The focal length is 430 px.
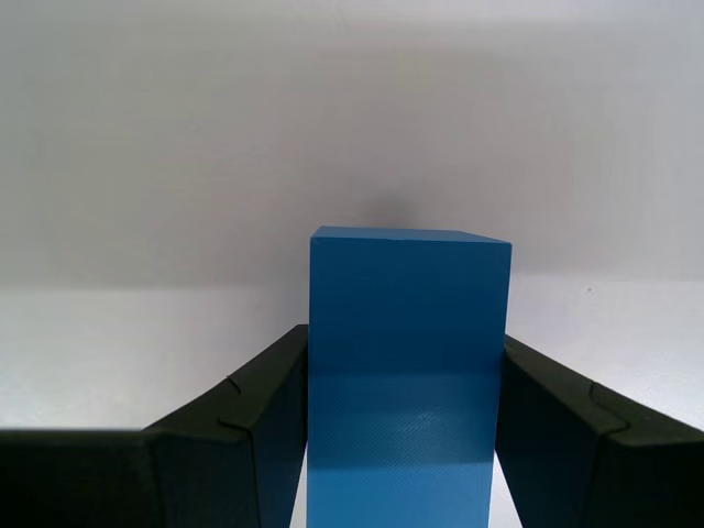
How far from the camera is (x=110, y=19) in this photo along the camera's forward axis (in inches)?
4.76

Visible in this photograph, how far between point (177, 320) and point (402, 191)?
82mm

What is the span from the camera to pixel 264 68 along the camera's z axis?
12.6 centimetres

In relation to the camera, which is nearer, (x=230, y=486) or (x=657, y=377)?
(x=230, y=486)

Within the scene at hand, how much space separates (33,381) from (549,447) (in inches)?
5.97

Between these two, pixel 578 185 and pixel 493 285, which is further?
pixel 578 185

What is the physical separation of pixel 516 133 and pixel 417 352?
8.4 centimetres

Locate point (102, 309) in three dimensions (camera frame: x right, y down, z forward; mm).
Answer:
(-81, 14, 134)

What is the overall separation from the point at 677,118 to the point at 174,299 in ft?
0.562

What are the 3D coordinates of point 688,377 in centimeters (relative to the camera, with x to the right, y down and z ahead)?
(11.6, 4.0, 14.9)

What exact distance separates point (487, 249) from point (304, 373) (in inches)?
1.77

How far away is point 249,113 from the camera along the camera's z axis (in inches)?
5.02

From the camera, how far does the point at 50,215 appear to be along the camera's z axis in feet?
0.421

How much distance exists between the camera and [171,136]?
0.127m

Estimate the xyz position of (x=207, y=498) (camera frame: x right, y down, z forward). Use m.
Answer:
(-0.017, 0.025, 0.046)

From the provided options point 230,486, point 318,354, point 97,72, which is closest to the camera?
point 230,486

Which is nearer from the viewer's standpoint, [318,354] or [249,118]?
[318,354]

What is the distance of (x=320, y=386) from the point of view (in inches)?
3.45

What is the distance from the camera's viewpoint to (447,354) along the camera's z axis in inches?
3.46

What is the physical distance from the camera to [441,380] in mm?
89

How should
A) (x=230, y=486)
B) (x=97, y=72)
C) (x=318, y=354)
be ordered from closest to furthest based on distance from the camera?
(x=230, y=486)
(x=318, y=354)
(x=97, y=72)

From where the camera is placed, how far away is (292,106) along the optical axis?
12.8cm

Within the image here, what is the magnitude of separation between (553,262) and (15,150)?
0.557 feet
